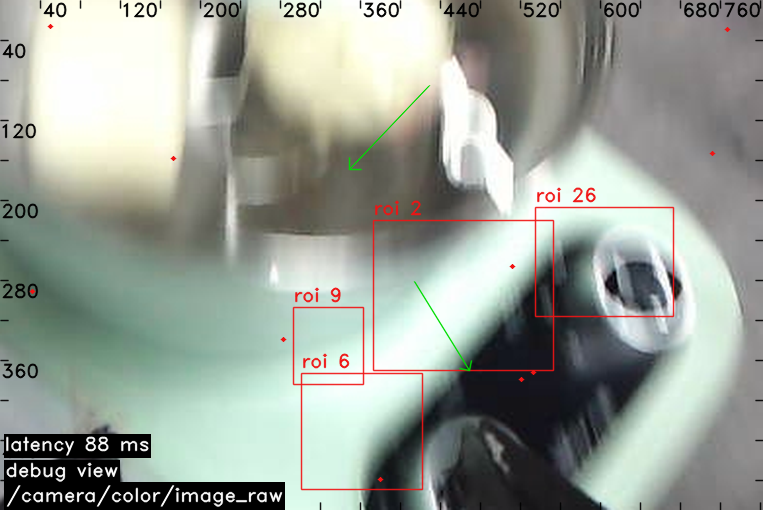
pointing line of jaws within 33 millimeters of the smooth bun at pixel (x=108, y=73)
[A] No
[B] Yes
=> A
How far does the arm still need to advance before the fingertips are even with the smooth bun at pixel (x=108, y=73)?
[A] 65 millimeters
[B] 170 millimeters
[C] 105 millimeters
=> C
